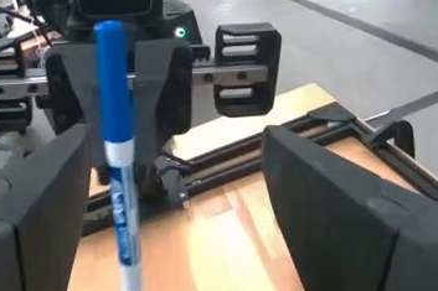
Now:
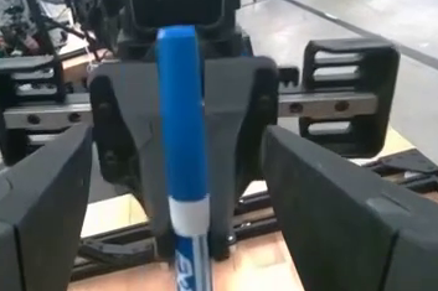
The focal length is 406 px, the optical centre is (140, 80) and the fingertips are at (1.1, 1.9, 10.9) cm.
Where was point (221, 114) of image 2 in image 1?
[147, 83]
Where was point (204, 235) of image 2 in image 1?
[129, 167]
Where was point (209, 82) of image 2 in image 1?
[138, 59]
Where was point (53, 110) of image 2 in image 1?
[15, 83]
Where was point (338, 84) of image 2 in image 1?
[241, 59]
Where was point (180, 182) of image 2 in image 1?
[113, 133]
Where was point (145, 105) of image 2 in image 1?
[90, 77]
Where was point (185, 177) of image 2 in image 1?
[117, 129]
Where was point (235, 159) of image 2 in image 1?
[156, 116]
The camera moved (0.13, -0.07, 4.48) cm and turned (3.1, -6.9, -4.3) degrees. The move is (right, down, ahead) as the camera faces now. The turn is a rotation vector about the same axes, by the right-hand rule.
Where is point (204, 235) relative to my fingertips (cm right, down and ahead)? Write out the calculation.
Same point in image 1: (129, 167)
Lens distortion: small
Corrected for the turn = (129, 167) rotated by (-3.1, 6.9, 4.3) degrees = (171, 191)
Parallax in y = 191 − 235 = -44 px
Pixels from centre = 191 − 80 = 111 px
Depth = (focal length × move down − pixels from centre × move ahead) / parallax = (406 × (-0.07) − 111 × 4.48) / (-44) = (-28.42 − 497.28) / (-44) = -525.7 / (-44) = 11.9 cm
Right of the camera = (x − centre x) × depth / focal length = (204 − 140) × 11.9 / 406 = 1.9 cm
Down from the camera = (y − centre y) × depth / focal length = (235 − 80) × 11.9 / 406 = 4.5 cm
From the fingertips = (right, down, depth) − fingertips = (1.9, 4.5, 11.9) − (1.1, 1.9, 10.9) = (0.8, 2.6, 1.0) cm
Would the fingertips close on that exact spot? no
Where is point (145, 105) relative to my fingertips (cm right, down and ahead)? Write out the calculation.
Same point in image 1: (90, 77)
Lens distortion: small
Corrected for the turn = (90, 77) rotated by (-3.1, 6.9, 4.3) degrees = (139, 97)
Parallax in y = 97 − 105 = -8 px, too small to triangulate
Depth ≈ 17.9 cm
Right of the camera = (x − centre x) × depth / focal length = (145 − 140) × 17.9 / 406 = 0.2 cm
Down from the camera = (y − centre y) × depth / focal length = (105 − 80) × 17.9 / 406 = 1.1 cm
From the fingertips = (right, down, depth) − fingertips = (0.2, 1.1, 17.9) − (1.1, 1.9, 10.9) = (-0.9, -0.8, 7.0) cm
Would the fingertips close on that exact spot? no
